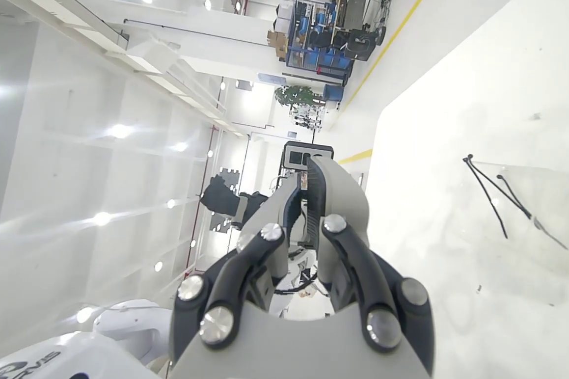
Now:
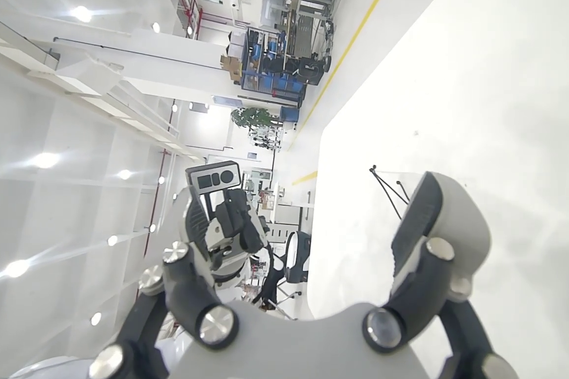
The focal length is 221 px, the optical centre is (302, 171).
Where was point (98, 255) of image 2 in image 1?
[160, 214]
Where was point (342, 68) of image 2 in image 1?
[399, 41]
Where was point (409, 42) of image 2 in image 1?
out of view
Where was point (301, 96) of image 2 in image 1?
[347, 73]
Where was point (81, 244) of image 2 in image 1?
[148, 204]
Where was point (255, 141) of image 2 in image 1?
[295, 120]
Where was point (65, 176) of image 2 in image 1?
[135, 146]
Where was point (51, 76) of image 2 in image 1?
[123, 56]
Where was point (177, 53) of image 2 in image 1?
[227, 30]
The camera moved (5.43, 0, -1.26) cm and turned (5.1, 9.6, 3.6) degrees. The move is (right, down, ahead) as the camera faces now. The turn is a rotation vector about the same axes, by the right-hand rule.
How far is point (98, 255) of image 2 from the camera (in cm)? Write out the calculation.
Same point in image 1: (160, 214)
Lens distortion: small
Without the rotation = (160, 214) rotated by (-5.1, -9.6, -3.6) degrees = (100, 254)
Parallax in x = 100 − 98 = 2 px, too small to triangulate
Depth by eye ≈ 489.2 cm
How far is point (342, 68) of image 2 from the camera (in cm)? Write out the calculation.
Same point in image 1: (399, 41)
Lens distortion: small
Without the rotation = (399, 41) rotated by (-5.1, -9.6, -3.6) degrees = (347, 68)
Parallax in x = 347 − 342 = 5 px, too small to triangulate
Depth by eye ≈ 292.0 cm
